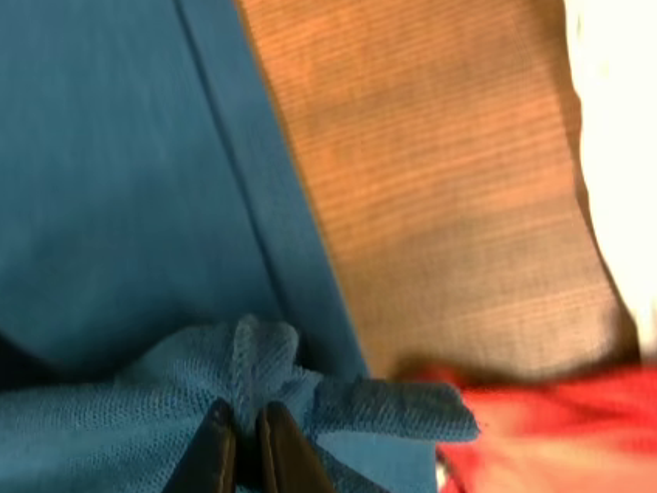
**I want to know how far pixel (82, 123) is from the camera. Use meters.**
0.161 meters

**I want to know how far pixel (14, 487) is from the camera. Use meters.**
0.173 meters

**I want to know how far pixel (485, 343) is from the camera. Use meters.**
0.183 meters

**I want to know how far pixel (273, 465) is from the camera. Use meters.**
0.067 meters

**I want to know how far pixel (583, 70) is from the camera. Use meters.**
0.166 meters

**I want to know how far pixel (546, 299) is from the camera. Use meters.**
0.182 meters

